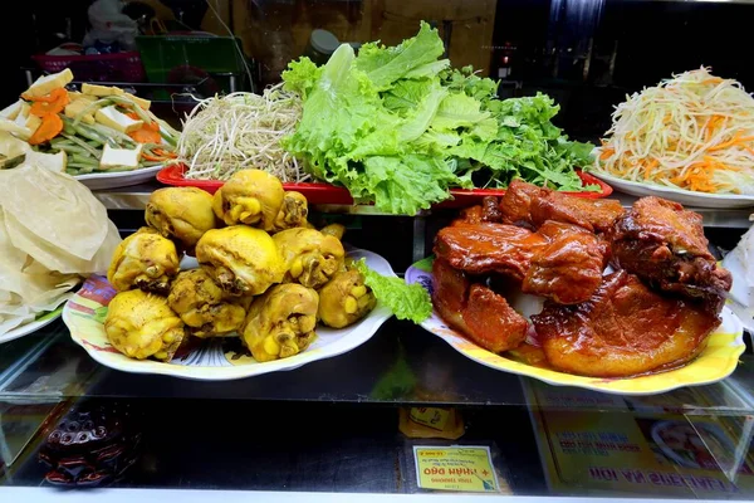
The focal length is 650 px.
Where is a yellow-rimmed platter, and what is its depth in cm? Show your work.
Position in the image: (639, 385)
Opposite edges: (422, 325), (732, 372)
Apparent size = √((732 - 422)² + (372 - 325)²) = 314 px
True size ≈ 23.9 cm
Distance = focal length × true size / apparent size = 650 × 23.9 / 314 = 49.5 cm
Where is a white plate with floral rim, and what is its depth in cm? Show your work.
Position in the image: (211, 350)
Opposite edges: (73, 340), (375, 332)
Apparent size = √((375 - 73)² + (340 - 332)²) = 302 px
True size ≈ 24.6 cm
Distance = focal length × true size / apparent size = 650 × 24.6 / 302 = 52.9 cm
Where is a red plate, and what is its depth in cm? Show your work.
Position in the image: (346, 199)
Opposite edges: (157, 176), (606, 195)
Apparent size = √((606 - 157)² + (195 - 176)²) = 449 px
True size ≈ 43.8 cm
Distance = focal length × true size / apparent size = 650 × 43.8 / 449 = 63.4 cm
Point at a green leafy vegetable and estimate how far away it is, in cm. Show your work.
Position in the image: (421, 128)
Opposite edges: (285, 86), (590, 156)
Apparent size = √((590 - 285)² + (156 - 86)²) = 313 px
True size ≈ 32.1 cm
Distance = focal length × true size / apparent size = 650 × 32.1 / 313 = 66.7 cm
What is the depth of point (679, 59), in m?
0.851
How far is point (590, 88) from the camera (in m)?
0.868
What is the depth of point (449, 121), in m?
0.680
